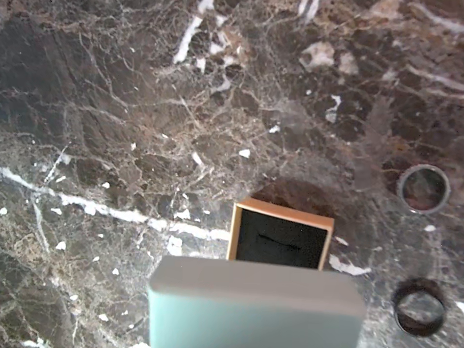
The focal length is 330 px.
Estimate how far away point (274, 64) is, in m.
0.171
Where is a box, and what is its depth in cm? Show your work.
Pixel: (279, 235)
Edge pixels: (232, 227), (330, 242)
Size in the image = sqrt((330 - 232)**2 + (242 - 227)**2) = 99 px
Actual size ~ 5.0 cm
Depth = focal length * actual size / size in the image = 330 * 5.0 / 99 = 16.7 cm
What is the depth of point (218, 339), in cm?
7.3
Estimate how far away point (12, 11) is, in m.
0.215
